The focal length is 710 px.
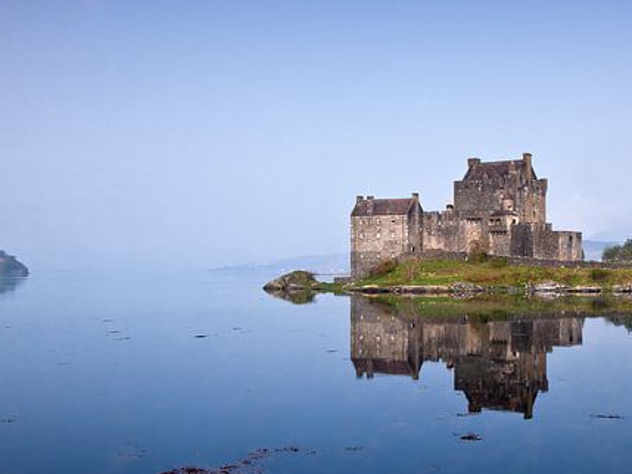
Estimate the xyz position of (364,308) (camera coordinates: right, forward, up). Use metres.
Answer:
(4.57, 64.46, -6.59)

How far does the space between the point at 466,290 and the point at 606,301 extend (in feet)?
52.9

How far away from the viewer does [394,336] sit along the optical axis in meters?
42.4

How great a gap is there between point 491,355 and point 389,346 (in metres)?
7.02

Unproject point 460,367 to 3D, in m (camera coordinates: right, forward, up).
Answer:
(6.42, 30.75, -5.82)

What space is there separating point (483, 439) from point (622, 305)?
4742 centimetres

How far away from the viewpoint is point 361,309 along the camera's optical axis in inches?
2484

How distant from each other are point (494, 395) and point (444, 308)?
35.4 metres

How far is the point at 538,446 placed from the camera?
717 inches

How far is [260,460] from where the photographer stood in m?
18.4

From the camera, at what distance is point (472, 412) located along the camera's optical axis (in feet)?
74.1

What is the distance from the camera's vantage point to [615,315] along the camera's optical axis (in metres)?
50.9

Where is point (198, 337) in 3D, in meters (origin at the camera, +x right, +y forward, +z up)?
(-7.45, 47.97, -6.65)

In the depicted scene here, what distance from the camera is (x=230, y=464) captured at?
1809 centimetres

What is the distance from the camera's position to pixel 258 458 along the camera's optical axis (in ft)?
60.7

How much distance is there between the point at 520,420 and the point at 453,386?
598cm

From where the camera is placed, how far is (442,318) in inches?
2008
